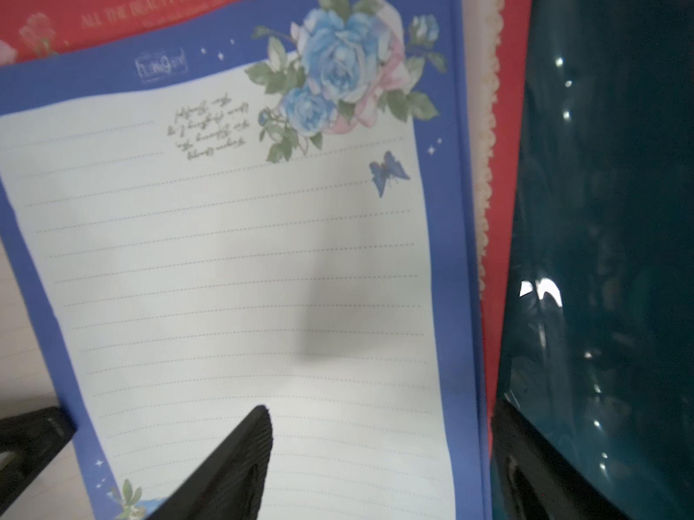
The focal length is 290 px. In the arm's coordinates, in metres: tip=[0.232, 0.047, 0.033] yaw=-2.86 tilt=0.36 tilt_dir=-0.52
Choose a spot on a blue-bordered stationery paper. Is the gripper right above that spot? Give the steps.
Blue-bordered stationery paper: at (221, 168)
Spot straight below the gripper: (388, 395)
Offset right in the image ~ -0.058 m
Offset up in the image ~ 0.075 m
Image right, in the arm's axes = (cos(yaw), sin(yaw)) = (cos(-2.86), sin(-2.86)) = (-0.961, -0.278)
Image up, in the arm's axes = (-sin(yaw), cos(yaw)) = (0.278, -0.961)
Move = offset right * image right + offset up * image up = -0.058 * (-0.961, -0.278) + 0.075 * (0.278, -0.961) = (0.077, -0.056) m
Target = tip + move = (0.232, 0.047) + (0.077, -0.056) = (0.309, -0.009) m
Length of the move = sqrt(0.077**2 + (-0.056)**2) = 0.095 m
Lined up (within 0.02 m)? 0.095 >= 0.02, so no
